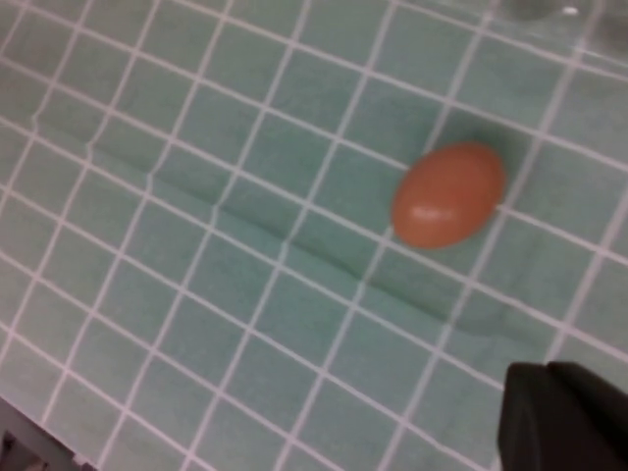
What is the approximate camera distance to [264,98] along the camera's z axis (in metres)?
0.353

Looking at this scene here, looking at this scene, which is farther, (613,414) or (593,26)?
(593,26)

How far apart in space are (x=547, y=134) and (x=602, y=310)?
90 millimetres

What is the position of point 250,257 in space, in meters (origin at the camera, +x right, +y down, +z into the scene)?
(-0.036, 0.005, 0.348)

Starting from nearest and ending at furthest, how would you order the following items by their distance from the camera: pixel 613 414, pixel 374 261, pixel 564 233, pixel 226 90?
1. pixel 613 414
2. pixel 564 233
3. pixel 374 261
4. pixel 226 90

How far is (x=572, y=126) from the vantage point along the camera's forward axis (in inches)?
11.71

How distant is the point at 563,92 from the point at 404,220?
0.344 ft

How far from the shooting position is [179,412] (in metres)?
0.357

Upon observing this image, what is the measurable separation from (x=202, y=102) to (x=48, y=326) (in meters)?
0.177

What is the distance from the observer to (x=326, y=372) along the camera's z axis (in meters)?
0.330

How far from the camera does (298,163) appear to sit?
0.343 m

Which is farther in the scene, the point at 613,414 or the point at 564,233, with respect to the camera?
the point at 564,233

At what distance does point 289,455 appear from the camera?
334 mm

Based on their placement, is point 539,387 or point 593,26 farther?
point 593,26

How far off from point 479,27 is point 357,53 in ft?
0.216

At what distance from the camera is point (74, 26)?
39.9 centimetres

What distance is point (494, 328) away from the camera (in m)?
0.304

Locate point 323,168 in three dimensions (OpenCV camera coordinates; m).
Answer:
(0.006, -0.046, 0.338)

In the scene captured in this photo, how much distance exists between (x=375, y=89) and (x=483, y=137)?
0.065 meters

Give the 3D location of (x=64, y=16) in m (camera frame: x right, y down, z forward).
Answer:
(-0.166, -0.156, 0.402)

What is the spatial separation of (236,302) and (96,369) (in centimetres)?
10.5

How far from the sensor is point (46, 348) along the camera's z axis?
1.281 feet

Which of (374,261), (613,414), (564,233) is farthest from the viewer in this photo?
(374,261)
